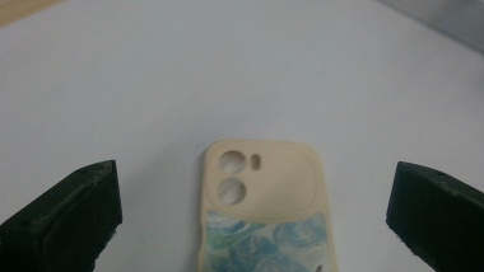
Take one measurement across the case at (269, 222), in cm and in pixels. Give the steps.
Physical span ~ 8.1 cm
Endpoints: (200, 222), (329, 222)
Span in the image = 329 - 200 = 129 px
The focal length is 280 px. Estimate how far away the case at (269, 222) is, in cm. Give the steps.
Depth = focal length * physical span / span in the image = 280 * 8.1 / 129 = 17.6 cm
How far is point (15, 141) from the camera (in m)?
0.204
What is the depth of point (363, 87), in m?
0.248
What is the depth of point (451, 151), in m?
0.218
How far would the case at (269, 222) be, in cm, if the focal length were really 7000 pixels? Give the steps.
Depth = focal length * physical span / span in the image = 7000 * 8.1 / 129 = 439.5 cm
